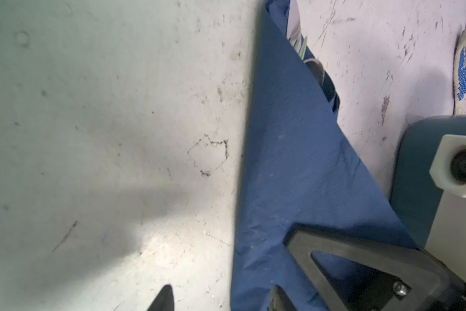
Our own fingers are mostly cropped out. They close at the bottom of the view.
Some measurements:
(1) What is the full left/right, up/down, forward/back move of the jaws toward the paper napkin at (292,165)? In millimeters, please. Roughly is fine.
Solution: right 43, up 27 and forward 62
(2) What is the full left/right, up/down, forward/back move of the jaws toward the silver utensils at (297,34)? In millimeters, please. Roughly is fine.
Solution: right 47, up 93 and forward 98
